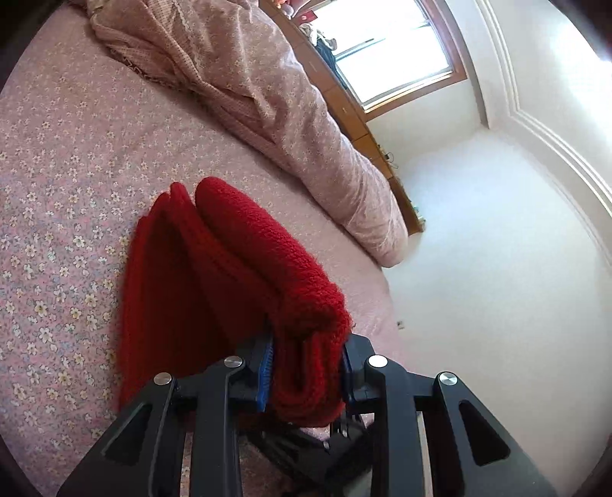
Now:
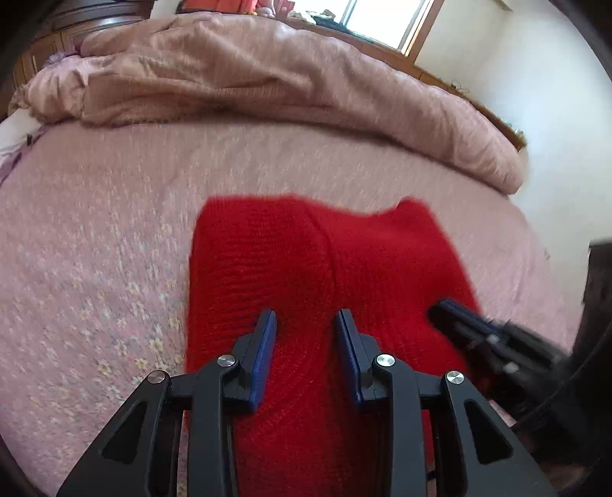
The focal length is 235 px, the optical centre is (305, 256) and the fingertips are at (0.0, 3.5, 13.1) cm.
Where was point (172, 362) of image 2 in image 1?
[101, 318]
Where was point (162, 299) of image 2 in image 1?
[100, 261]
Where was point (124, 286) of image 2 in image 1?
[72, 237]
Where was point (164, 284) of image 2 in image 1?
[104, 249]
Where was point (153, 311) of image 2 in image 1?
[92, 269]
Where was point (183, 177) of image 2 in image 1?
[140, 152]
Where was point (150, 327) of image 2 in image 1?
[88, 283]
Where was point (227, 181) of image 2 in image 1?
[171, 174]
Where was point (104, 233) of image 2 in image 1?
[62, 173]
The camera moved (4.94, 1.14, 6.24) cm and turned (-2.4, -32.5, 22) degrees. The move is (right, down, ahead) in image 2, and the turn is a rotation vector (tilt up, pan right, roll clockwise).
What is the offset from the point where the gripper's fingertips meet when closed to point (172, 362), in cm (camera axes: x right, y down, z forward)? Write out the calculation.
Match in image 1: (101, 318)
Lens distortion: too large to triangulate
Depth: about 12.8 cm
Right of the camera: about -9.0 cm
Down from the camera: about 7.2 cm
From the fingertips = (right, down, depth) - fingertips = (-9.0, 7.2, 12.8) - (0.0, 3.5, 13.1) = (-9.0, 3.7, -0.3) cm
Would the fingertips close on that exact spot? no
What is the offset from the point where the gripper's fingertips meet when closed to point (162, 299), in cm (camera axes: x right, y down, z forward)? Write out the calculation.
Match in image 1: (100, 261)
Lens distortion: too large to triangulate
Depth: about 15.2 cm
Right of the camera: about -10.9 cm
Down from the camera: about 3.3 cm
From the fingertips = (right, down, depth) - fingertips = (-10.9, 3.3, 15.2) - (0.0, 3.5, 13.1) = (-10.9, -0.2, 2.1) cm
Would the fingertips close on that exact spot? no
